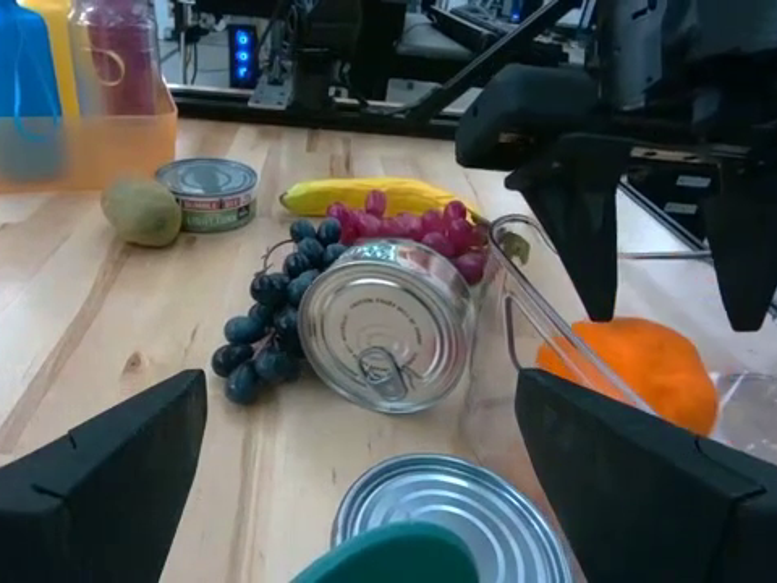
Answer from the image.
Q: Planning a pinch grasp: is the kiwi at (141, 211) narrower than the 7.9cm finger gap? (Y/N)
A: Y
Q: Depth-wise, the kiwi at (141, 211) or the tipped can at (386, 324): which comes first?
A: The nearer one is the tipped can.
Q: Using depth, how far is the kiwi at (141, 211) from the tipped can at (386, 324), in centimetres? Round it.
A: Just about 22cm.
